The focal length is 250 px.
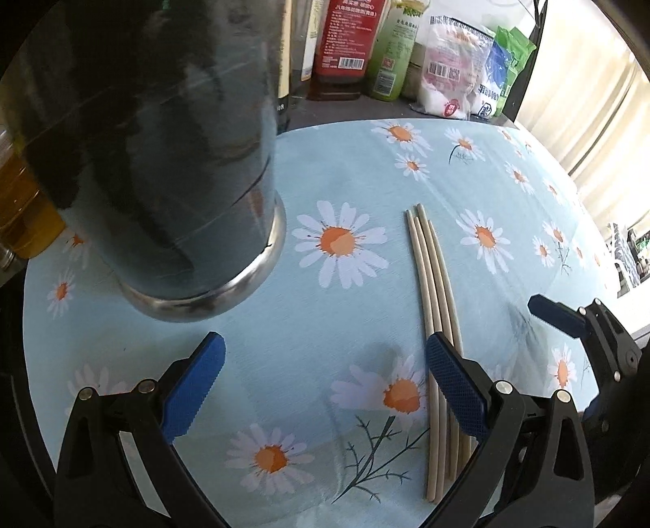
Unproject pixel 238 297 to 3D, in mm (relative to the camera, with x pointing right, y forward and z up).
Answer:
(-45, 125, -17)

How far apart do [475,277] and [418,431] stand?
0.11 meters

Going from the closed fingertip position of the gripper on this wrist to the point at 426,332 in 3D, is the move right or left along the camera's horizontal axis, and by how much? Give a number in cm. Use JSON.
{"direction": "right", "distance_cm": 6.0}

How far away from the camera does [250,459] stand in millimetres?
89

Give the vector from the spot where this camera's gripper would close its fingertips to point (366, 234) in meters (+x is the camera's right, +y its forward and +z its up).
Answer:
(0.028, 0.029, 0.054)

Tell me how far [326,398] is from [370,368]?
0.03m

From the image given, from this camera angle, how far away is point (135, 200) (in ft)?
0.17

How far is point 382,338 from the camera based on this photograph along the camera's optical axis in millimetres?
129

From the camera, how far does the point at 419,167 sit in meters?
0.21

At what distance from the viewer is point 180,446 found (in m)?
0.08

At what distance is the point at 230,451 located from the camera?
9.0 centimetres

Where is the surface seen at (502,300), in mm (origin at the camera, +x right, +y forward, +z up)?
(136, 155, -27)

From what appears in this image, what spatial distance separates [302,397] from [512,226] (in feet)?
0.80

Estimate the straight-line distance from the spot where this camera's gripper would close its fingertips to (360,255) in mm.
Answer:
51

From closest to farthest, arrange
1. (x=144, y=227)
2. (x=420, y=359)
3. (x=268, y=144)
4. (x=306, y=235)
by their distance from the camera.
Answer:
(x=144, y=227) → (x=268, y=144) → (x=420, y=359) → (x=306, y=235)

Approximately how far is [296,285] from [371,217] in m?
0.07

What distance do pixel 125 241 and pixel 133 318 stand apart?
0.07m

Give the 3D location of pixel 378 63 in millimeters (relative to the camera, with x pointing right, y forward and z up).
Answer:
(66, 227, 245)

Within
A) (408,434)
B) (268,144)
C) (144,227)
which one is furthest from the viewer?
(408,434)

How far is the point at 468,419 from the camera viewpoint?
65mm

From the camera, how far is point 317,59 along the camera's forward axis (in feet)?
0.63

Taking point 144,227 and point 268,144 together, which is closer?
point 144,227

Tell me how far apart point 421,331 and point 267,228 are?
103mm

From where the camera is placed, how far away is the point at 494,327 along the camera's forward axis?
0.14 m

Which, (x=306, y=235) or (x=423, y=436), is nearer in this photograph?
(x=423, y=436)

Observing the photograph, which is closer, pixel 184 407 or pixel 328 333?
pixel 184 407

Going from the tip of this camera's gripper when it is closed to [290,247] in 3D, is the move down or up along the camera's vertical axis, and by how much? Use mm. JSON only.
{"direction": "up", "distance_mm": 44}
